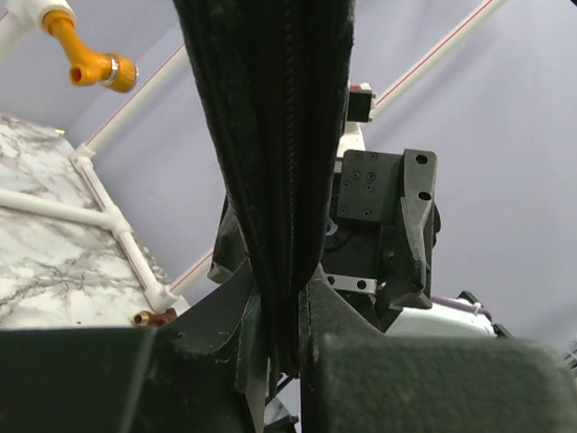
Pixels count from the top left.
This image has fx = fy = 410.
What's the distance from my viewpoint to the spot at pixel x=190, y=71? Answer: Seen from the camera, the spot at pixel x=190, y=71 lies at a depth of 90.0 centimeters.
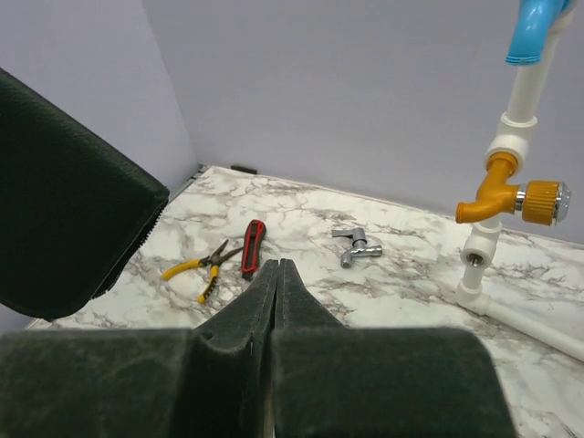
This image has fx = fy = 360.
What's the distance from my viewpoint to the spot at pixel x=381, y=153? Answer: Seen from the camera, the spot at pixel x=381, y=153 lies at a depth of 73.2 centimeters.
